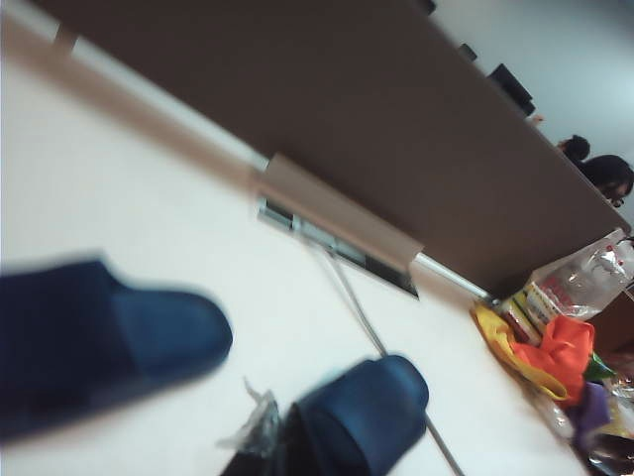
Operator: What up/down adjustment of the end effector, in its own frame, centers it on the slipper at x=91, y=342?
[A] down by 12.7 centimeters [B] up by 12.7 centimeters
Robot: [A]
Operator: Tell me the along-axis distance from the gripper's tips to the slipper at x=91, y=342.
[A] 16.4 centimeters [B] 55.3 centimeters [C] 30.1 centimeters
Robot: [A]
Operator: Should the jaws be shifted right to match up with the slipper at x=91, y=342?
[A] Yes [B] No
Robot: [B]
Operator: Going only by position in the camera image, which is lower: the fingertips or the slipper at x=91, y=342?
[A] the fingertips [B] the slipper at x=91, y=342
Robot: [A]
